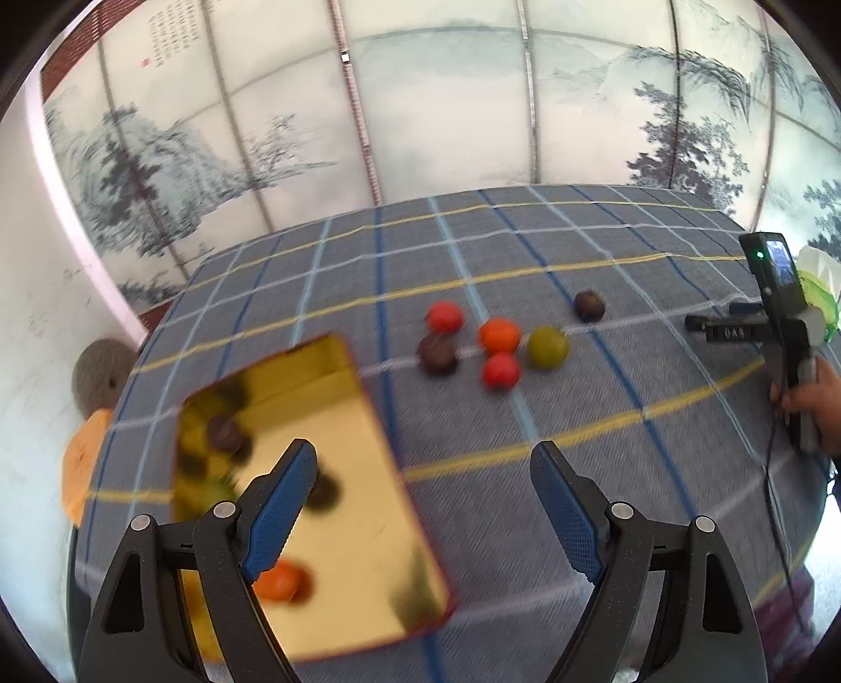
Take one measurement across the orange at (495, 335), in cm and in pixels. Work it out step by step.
Real span ≈ 3.8 cm
Edge pixels: (478, 336), (520, 334)
Span in pixels = √((520 - 478)² + (336 - 334)²) = 42 px
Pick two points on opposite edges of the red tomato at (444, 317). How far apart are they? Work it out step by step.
Real span ≈ 3.5 cm
Edge pixels: (426, 317), (463, 317)
Span in pixels = 463 - 426 = 37 px
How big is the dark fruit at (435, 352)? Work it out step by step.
Real span ≈ 3.7 cm
Edge pixels: (432, 334), (441, 376)
Span in pixels = √((441 - 432)² + (376 - 334)²) = 43 px
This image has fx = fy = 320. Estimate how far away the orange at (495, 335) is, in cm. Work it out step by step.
Depth = focal length × real span / span in pixels = 320 × 3.8 / 42 = 29.0 cm
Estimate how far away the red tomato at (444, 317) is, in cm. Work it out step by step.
Depth = focal length × real span / span in pixels = 320 × 3.5 / 37 = 30.3 cm
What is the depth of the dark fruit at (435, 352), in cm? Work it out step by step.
Depth = focal length × real span / span in pixels = 320 × 3.7 / 43 = 27.5 cm
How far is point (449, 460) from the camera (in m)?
0.231
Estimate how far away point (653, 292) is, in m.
0.321
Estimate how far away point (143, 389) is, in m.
0.341
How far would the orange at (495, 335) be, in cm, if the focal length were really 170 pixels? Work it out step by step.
Depth = focal length × real span / span in pixels = 170 × 3.8 / 42 = 15.4 cm
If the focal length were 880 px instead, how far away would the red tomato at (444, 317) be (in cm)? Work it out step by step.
Depth = focal length × real span / span in pixels = 880 × 3.5 / 37 = 83.2 cm
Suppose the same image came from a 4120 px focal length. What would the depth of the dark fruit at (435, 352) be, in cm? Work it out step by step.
Depth = focal length × real span / span in pixels = 4120 × 3.7 / 43 = 354.5 cm
